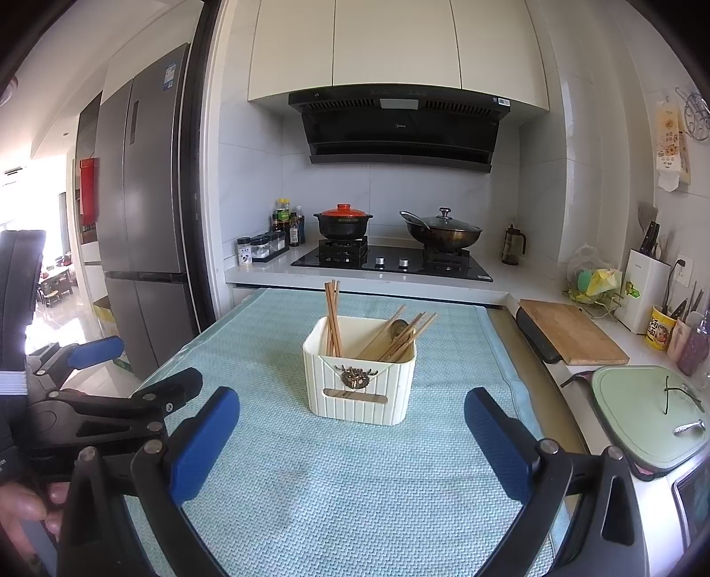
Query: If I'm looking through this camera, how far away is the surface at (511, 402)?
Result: 0.421 meters.
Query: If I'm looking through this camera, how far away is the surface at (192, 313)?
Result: 1.012 meters.
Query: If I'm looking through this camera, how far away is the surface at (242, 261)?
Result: 1.002 meters.
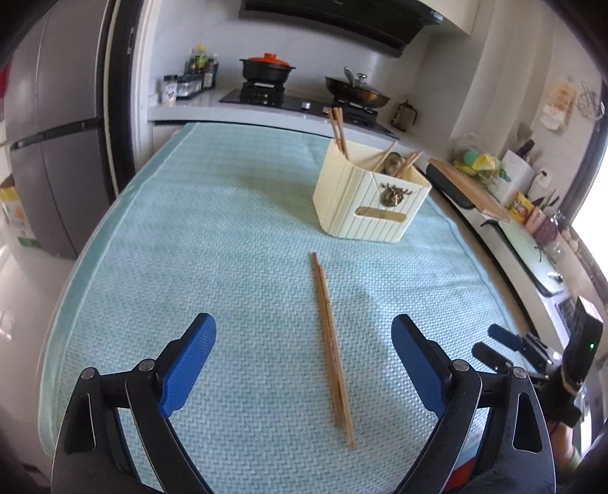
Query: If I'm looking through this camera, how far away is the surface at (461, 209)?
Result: 0.592 meters.
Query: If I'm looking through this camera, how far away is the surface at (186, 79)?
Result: 0.623 meters.
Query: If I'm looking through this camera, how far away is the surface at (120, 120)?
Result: 0.508 meters.
